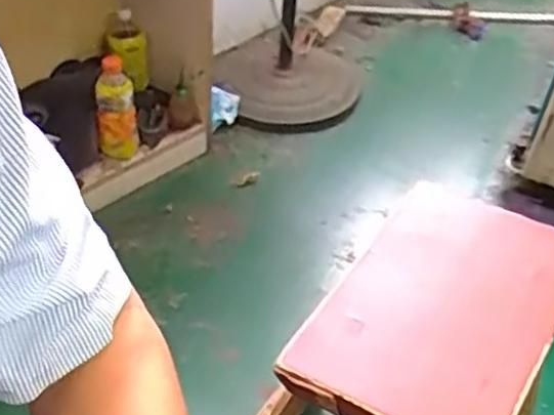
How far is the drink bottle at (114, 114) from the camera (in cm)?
159.9
